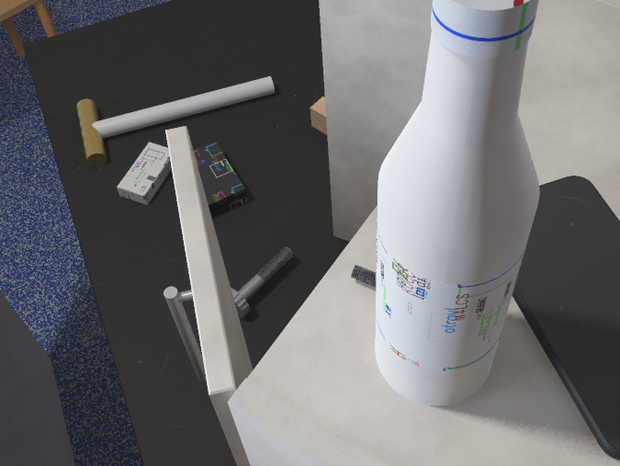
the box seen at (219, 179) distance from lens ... 1023 mm
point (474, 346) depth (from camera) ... 342 mm
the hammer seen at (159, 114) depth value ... 1107 mm
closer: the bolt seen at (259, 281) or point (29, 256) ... the bolt seen at (259, 281)
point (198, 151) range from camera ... 1054 mm
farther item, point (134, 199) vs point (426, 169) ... point (134, 199)
